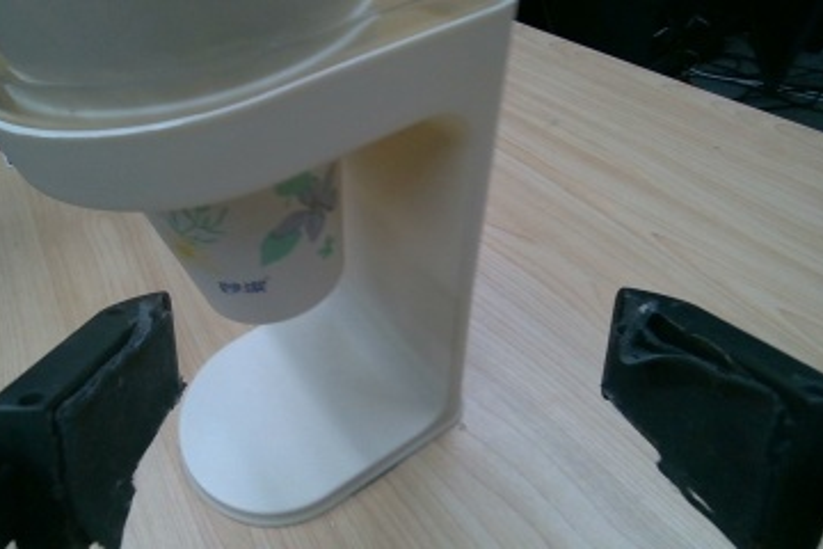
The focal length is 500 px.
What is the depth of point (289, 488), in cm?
21.5
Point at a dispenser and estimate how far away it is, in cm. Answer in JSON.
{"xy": [280, 122], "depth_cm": 9.0}
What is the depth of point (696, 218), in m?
0.31
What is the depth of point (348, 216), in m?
0.21
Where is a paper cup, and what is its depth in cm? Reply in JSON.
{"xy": [257, 245], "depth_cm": 13.2}
